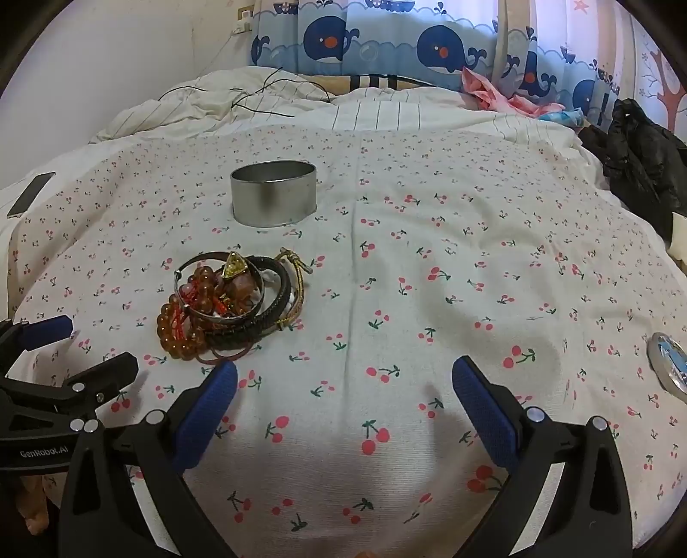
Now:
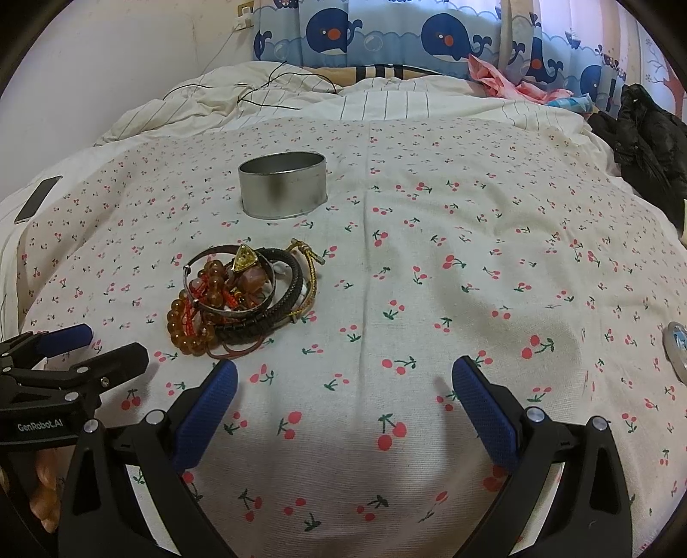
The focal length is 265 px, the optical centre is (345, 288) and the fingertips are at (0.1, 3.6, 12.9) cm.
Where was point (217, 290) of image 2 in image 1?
[207, 296]
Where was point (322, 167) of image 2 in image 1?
[312, 177]
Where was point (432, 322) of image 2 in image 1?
[416, 333]
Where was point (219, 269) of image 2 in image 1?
[209, 275]
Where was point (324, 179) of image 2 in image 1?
[314, 189]
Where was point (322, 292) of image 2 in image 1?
[309, 301]
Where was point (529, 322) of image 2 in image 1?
[510, 334]
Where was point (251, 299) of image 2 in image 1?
[240, 306]
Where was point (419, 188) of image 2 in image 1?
[407, 200]
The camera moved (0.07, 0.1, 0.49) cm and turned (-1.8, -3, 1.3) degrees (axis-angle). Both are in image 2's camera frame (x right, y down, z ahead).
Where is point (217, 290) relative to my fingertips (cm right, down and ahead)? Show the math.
Match in image 1: (207, 296)
Lens distortion: too large to triangulate
Depth ≈ 16.3 cm
Right of the camera ≈ -8.5 cm
Down from the camera ≈ 0.1 cm
From the fingertips = (right, down, depth) - fingertips = (-8.5, 0.1, 16.3) - (0.1, 3.6, 12.9) = (-8.6, -3.5, 3.4) cm
Between the fingers? no
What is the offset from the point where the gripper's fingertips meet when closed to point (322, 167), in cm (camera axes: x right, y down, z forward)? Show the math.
Match in image 1: (312, 177)
Lens distortion: small
Without the rotation = (312, 177) rotated by (1.8, 3, -1.3) degrees = (323, 168)
Shift in x = 323 - 322 = 1 px, too small to triangulate
Depth ≈ 25.8 cm
Right of the camera ≈ -2.4 cm
Down from the camera ≈ -12.7 cm
From the fingertips = (right, down, depth) - fingertips = (-2.4, -12.7, 25.8) - (0.1, 3.6, 12.9) = (-2.5, -16.3, 12.9) cm
Between the fingers? no
